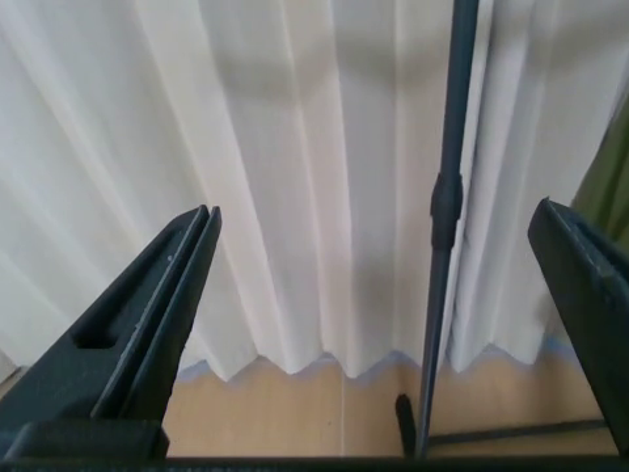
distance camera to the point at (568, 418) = 99.2 cm.
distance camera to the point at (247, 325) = 111.4 cm.
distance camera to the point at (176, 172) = 78.1 cm.
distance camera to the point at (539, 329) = 96.9 cm.
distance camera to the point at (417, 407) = 107.0 cm.
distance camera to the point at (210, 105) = 65.6 cm.
